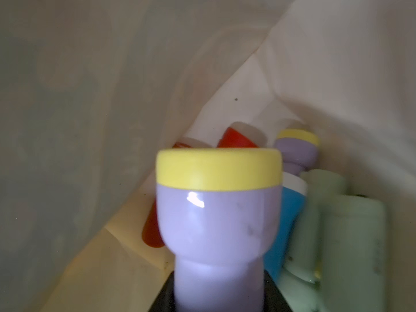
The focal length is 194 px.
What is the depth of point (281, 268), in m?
0.16
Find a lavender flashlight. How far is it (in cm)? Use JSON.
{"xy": [218, 215], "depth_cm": 6.2}
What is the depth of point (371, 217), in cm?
12.7
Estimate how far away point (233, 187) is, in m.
0.06
